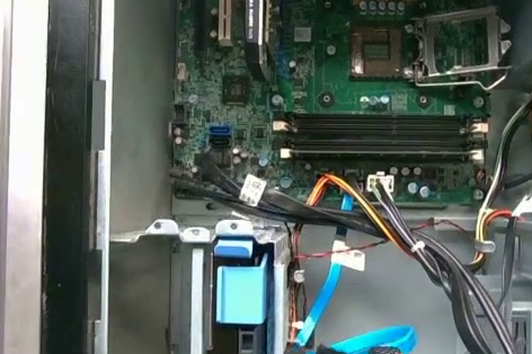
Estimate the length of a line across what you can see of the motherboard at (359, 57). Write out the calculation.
Real size: about 24.3 cm
Edges: (178, 49), (499, 64)
Size in pixels = sqrt((499 - 178)^2 + (64 - 49)^2) = 321 px
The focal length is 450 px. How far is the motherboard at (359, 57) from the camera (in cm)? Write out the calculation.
Distance from the camera = focal length * real size / size in pixels = 450 * 24.3 / 321 = 34.1 cm
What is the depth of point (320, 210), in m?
0.286
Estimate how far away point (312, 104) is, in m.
0.350
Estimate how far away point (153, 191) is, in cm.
31.7
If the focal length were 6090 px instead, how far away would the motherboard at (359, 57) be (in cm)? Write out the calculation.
Distance from the camera = focal length * real size / size in pixels = 6090 * 24.3 / 321 = 461.0 cm
